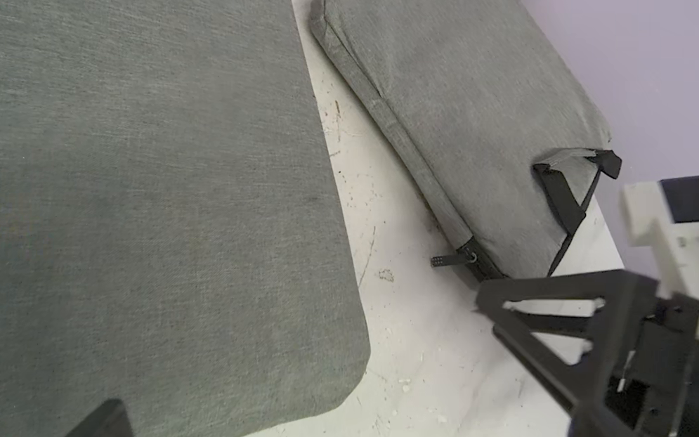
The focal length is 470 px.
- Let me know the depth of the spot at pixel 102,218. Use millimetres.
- 204 millimetres
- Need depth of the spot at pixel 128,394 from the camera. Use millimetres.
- 200 millimetres
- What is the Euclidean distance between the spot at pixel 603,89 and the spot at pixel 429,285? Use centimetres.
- 52 centimetres
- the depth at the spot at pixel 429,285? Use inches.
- 15 inches
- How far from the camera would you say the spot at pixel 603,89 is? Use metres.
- 0.70 metres
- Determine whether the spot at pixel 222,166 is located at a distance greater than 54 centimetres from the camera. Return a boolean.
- false
